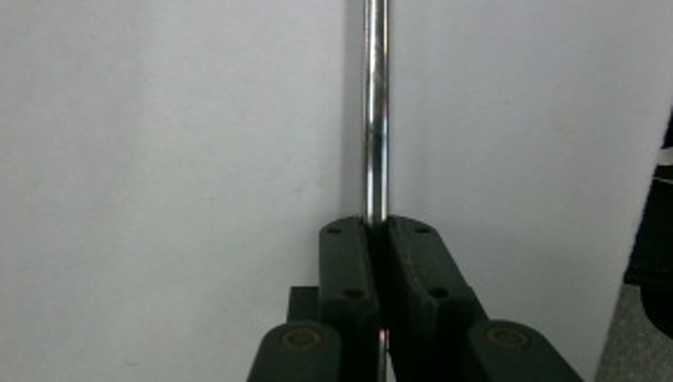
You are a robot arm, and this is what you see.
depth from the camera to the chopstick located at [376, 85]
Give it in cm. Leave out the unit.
11
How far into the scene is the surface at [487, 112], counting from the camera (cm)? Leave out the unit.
11
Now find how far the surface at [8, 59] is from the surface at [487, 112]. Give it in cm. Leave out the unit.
10
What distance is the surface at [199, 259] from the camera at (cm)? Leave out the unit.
11
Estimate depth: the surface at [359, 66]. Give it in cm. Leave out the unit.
11
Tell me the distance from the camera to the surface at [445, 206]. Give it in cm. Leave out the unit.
11
